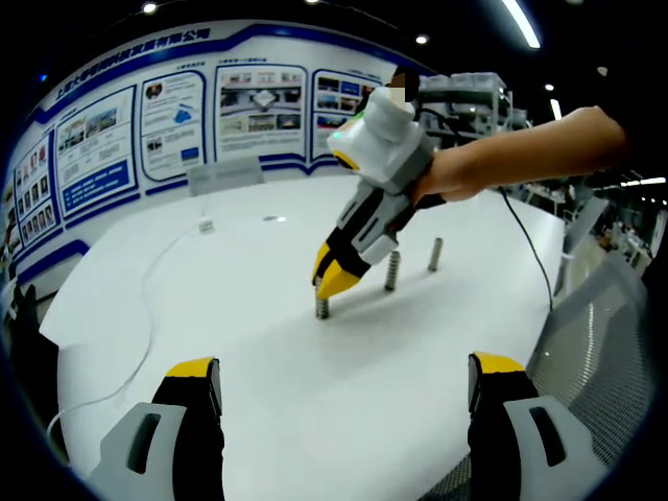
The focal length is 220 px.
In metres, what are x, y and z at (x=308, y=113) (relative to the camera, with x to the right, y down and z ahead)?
(-0.336, -1.488, 1.952)

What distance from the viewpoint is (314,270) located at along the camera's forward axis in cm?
24.4

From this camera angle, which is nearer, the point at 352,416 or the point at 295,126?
the point at 352,416

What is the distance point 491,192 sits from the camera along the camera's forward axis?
1265 millimetres

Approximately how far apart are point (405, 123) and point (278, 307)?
0.244 m

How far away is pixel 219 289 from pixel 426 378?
29.2 centimetres

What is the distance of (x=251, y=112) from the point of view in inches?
65.38

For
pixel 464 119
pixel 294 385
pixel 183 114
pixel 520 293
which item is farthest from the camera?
pixel 464 119

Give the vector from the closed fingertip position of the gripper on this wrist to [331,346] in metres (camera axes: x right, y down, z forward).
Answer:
(-0.013, 0.036, 0.103)

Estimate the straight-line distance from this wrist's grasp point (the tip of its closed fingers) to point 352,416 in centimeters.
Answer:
8.2

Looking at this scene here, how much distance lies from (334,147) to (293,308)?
0.631 feet

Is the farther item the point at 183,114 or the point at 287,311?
the point at 183,114

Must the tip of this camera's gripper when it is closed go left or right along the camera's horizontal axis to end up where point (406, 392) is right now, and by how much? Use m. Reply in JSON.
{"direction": "right", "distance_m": 0.056}

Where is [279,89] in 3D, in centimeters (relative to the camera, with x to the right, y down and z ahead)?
(-60.8, -164.8, 167.4)

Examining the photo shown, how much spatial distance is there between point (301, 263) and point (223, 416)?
265mm

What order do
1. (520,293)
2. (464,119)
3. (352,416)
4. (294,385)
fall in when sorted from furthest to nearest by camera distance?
1. (464,119)
2. (520,293)
3. (294,385)
4. (352,416)

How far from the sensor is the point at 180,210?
0.670 metres

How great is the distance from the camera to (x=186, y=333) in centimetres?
20.9

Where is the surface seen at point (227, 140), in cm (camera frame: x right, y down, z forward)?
(-106.5, -108.2, 167.4)

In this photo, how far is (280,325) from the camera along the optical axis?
24.1 centimetres

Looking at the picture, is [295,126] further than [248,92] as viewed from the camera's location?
Yes

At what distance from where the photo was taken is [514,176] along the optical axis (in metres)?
0.152

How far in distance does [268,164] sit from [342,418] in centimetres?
225.8

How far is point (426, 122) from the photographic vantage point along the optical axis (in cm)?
217.5

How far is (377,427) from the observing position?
0.139 metres

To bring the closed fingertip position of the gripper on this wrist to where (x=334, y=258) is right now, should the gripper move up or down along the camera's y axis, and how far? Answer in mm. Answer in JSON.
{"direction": "up", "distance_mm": 56}

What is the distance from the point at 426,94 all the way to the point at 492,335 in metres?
3.018
